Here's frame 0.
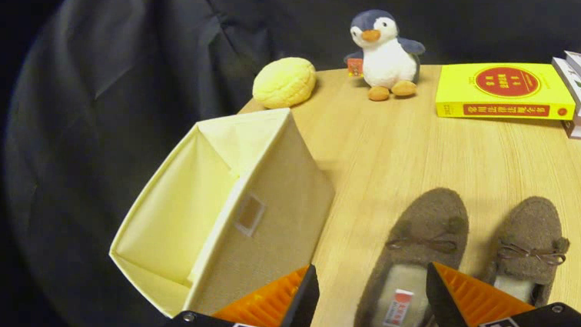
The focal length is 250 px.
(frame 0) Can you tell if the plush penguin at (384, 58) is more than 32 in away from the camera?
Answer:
no
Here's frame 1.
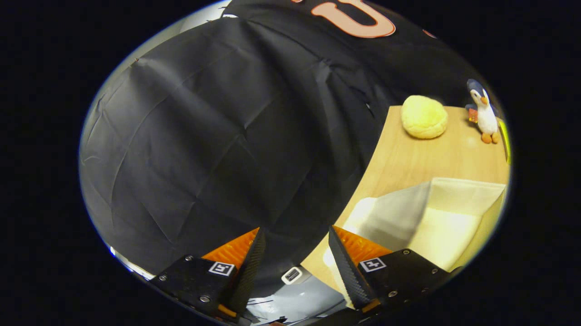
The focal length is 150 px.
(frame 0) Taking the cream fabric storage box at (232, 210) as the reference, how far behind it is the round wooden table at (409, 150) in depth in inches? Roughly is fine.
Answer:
approximately 7 in
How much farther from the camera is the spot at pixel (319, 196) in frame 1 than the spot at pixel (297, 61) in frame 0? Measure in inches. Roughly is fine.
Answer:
9 in
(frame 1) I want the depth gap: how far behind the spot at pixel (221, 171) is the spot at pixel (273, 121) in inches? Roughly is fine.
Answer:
approximately 4 in
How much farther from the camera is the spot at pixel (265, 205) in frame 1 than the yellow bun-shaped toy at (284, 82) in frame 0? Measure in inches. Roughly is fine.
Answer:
4 in
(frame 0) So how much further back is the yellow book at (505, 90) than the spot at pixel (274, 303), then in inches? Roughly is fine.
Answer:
approximately 8 in
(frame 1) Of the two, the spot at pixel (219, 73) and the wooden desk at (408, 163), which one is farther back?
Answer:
the spot at pixel (219, 73)
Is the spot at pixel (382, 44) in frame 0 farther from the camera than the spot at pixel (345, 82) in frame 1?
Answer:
no
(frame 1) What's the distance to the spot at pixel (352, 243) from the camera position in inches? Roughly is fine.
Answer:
approximately 4 in
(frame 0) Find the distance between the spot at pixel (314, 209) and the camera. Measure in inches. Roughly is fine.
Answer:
approximately 13 in
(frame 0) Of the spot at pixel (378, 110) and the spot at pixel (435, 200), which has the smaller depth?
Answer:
the spot at pixel (435, 200)
